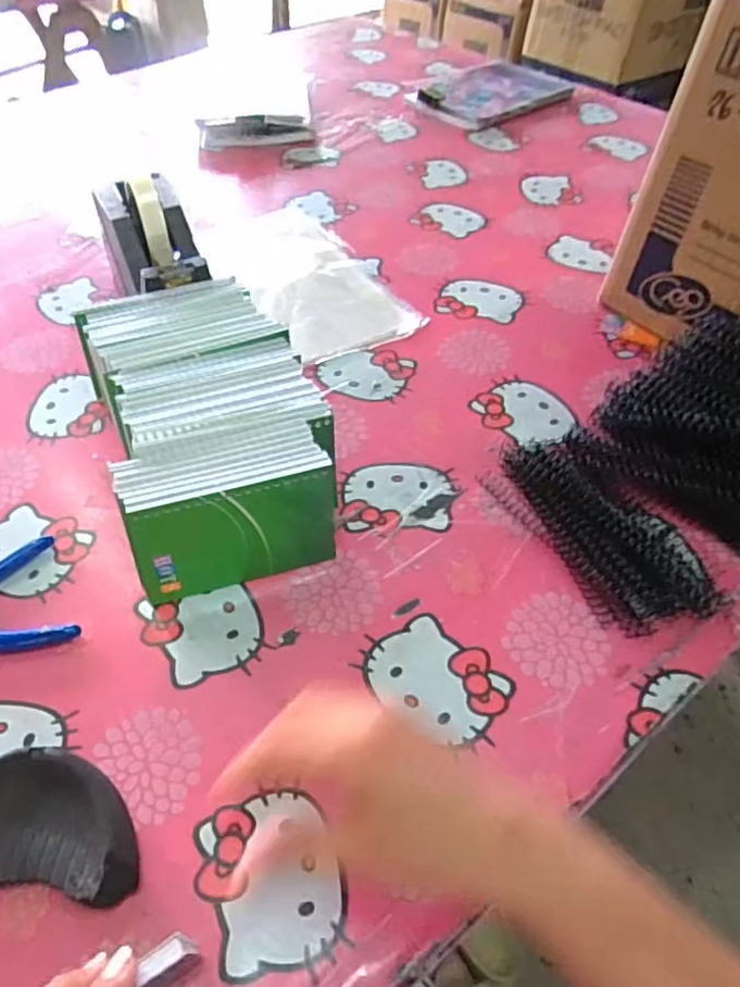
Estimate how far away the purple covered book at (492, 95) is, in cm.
100.1
